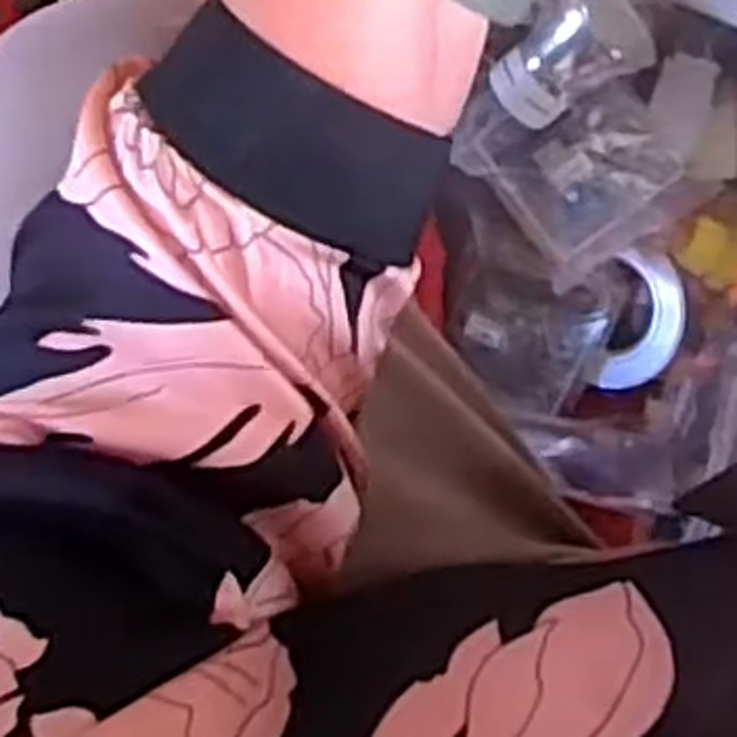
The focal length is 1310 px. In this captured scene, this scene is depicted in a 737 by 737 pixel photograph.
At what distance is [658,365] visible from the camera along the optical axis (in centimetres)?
80.3

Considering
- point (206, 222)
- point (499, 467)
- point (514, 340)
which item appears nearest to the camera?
point (206, 222)

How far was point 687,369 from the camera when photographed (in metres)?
0.796

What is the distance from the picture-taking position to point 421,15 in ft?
0.986

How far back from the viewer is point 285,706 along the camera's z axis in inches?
12.45

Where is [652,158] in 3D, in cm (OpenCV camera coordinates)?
(16.2, -12.0, 74.5)

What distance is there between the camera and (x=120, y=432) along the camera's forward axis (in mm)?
315

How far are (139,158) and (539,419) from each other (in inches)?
21.37

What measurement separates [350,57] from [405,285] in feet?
0.220

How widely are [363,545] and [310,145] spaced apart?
190 millimetres

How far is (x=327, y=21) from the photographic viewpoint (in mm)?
291

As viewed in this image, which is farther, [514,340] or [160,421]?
[514,340]

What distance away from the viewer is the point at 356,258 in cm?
31.6

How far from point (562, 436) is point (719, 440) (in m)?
0.092

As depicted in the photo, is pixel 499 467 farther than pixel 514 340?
No

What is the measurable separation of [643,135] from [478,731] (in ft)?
1.714

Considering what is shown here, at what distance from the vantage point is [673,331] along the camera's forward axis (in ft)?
2.596

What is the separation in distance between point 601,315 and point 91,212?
538 millimetres

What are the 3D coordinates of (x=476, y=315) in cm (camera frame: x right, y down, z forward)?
(6.7, -3.4, 81.8)

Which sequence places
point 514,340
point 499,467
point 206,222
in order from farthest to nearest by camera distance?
point 514,340
point 499,467
point 206,222

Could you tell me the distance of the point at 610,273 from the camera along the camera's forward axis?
0.807 m

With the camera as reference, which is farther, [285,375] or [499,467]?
[499,467]

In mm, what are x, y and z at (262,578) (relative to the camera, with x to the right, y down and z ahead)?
(-27, 54, 346)
